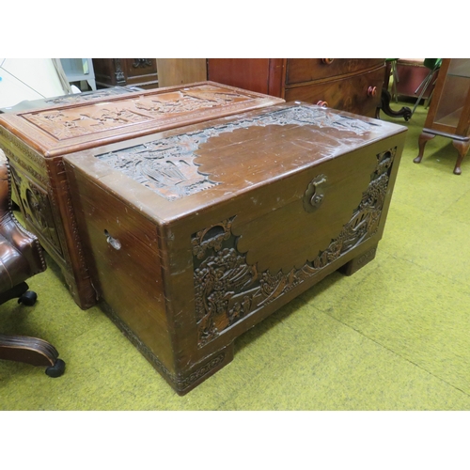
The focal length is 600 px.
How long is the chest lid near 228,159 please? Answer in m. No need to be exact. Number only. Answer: 1.0
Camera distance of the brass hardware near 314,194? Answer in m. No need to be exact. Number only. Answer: 1.9
